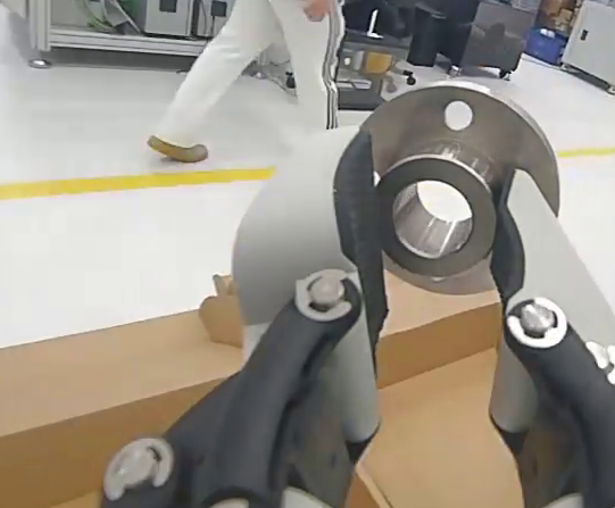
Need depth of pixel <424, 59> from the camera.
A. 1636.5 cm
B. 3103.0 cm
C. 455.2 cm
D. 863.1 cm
C
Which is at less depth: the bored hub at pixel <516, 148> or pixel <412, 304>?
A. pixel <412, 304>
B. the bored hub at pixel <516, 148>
B
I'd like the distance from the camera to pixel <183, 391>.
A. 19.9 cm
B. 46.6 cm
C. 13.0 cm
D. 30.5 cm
B
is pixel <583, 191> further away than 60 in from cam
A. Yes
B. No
A
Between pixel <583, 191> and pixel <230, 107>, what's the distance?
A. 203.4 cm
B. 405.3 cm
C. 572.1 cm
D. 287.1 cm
A
